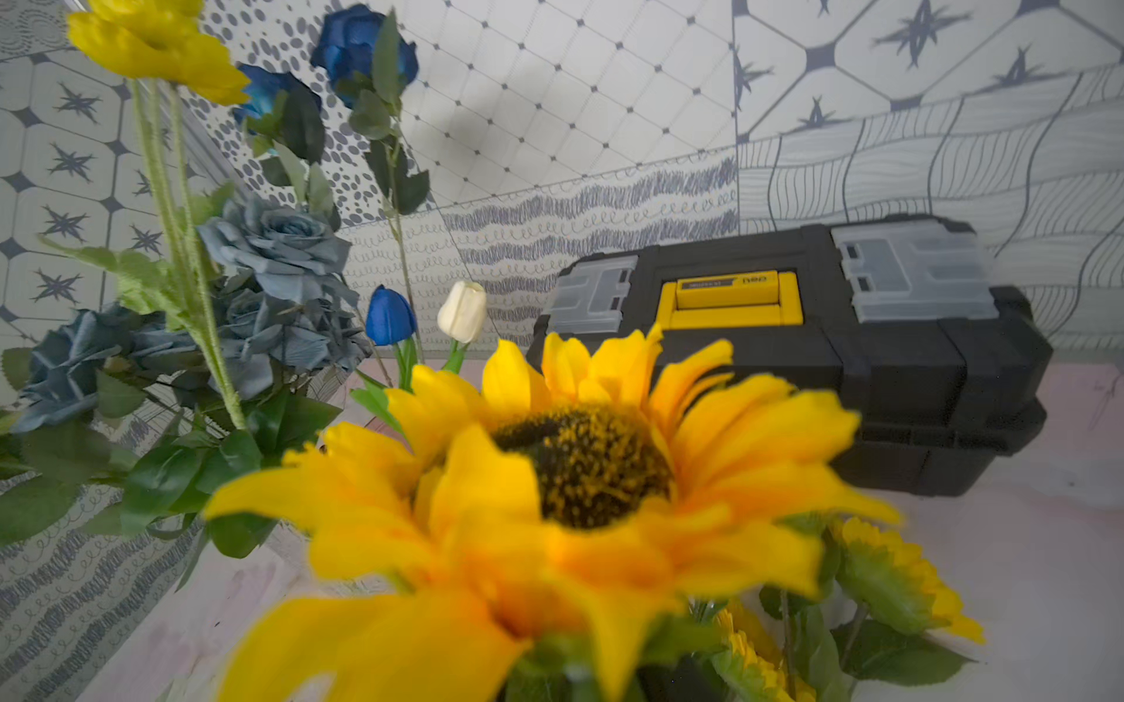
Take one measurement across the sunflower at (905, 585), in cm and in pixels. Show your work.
Real size ~ 5.5 cm
Edges: (874, 618), (928, 561)
Size in pixels = sqrt((928 - 874)**2 + (618 - 561)**2) = 79 px
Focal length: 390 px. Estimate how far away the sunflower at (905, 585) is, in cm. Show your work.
Depth = focal length * real size / size in pixels = 390 * 5.5 / 79 = 27.2 cm
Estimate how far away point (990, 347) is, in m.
0.265
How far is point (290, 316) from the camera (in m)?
0.318
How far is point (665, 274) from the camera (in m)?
0.426
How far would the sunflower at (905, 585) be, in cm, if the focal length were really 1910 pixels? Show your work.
Depth = focal length * real size / size in pixels = 1910 * 5.5 / 79 = 133.0 cm
